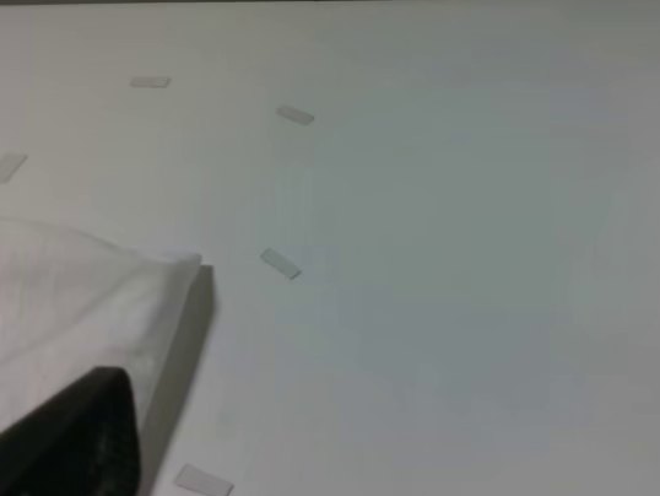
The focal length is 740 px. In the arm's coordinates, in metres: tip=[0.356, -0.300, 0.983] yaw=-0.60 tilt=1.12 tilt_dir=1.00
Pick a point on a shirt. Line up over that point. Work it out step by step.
Shirt: at (75, 287)
Going straight down, the gripper lands: below the picture
Gap right in the picture ≈ -0.190 m
Gap up in the picture ≈ 0.195 m
Picture right, in the arm's axes = (cos(yaw), sin(yaw)) = (cos(-0.60), sin(-0.60)) = (0.825, -0.565)
Picture up, in the arm's axes = (-sin(yaw), cos(yaw)) = (0.565, 0.825)
Move = gap right × picture right + gap up × picture up = -0.190 × (0.825, -0.565) + 0.195 × (0.565, 0.825) = (-0.047, 0.268) m
New position = tip + move = (0.356, -0.300) + (-0.047, 0.268) = (0.309, -0.032) m
Distance to move = √((-0.047)² + 0.268²) = 0.272 m
Lined up to begin with (within 0.02 m)? 0.272 ≥ 0.02, so no
